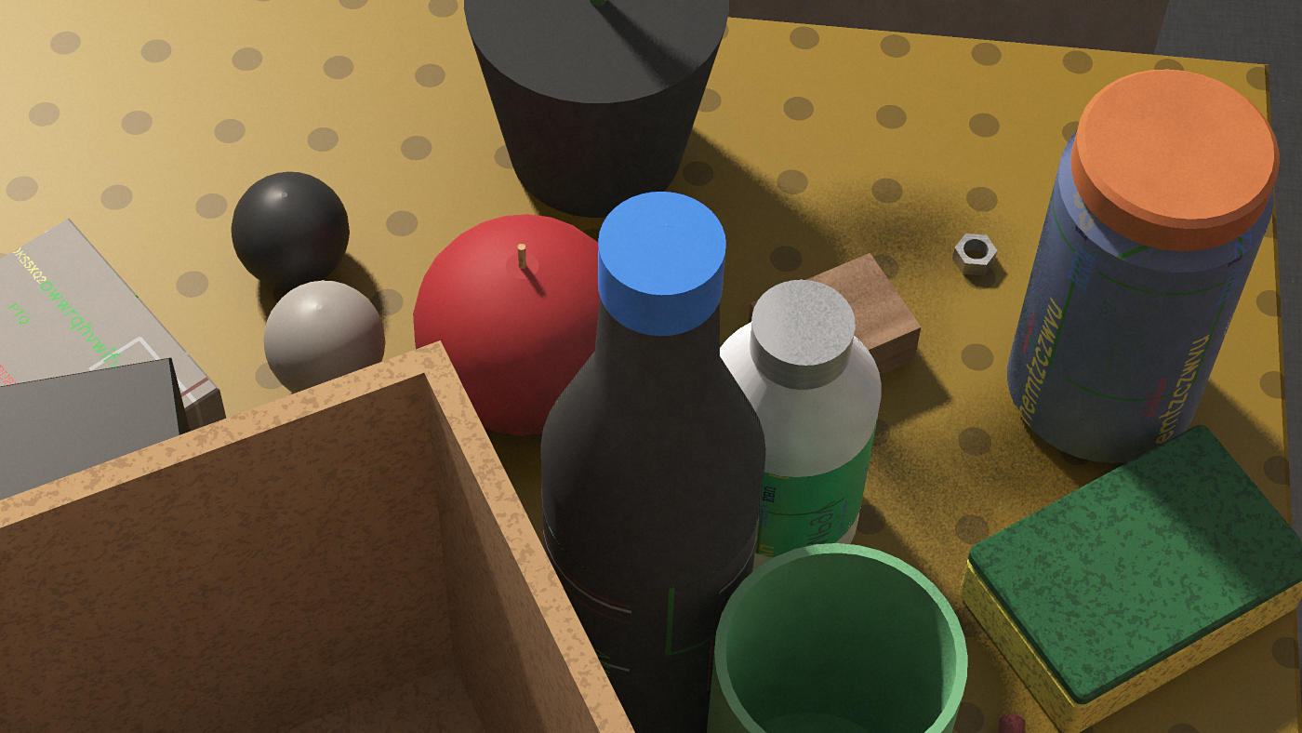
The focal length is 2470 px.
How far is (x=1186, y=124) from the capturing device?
0.727 metres

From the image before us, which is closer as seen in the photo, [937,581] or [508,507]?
[508,507]

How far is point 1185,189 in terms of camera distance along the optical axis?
2.340ft

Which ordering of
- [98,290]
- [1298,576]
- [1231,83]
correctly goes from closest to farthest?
[1298,576] → [98,290] → [1231,83]

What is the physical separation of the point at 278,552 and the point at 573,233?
0.564 ft

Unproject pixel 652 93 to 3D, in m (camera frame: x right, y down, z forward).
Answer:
(0.000, -0.088, 0.799)

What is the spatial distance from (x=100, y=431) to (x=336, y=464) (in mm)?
92

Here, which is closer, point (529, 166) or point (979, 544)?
point (979, 544)

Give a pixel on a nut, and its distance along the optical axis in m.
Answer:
(978, 246), 0.863 m

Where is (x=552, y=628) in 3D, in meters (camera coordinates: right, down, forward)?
(-0.023, 0.063, 0.592)

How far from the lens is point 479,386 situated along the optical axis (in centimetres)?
77.7

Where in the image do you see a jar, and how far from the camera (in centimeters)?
(1141, 262), 72.2 centimeters

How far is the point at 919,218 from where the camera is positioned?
2.865 ft

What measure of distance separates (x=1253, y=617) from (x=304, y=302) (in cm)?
31.7

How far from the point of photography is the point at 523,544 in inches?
23.78

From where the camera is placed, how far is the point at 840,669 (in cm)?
73.6

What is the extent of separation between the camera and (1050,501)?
81.1 centimetres

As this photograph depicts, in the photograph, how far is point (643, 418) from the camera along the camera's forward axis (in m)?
0.615

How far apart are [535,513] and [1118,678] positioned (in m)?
0.194
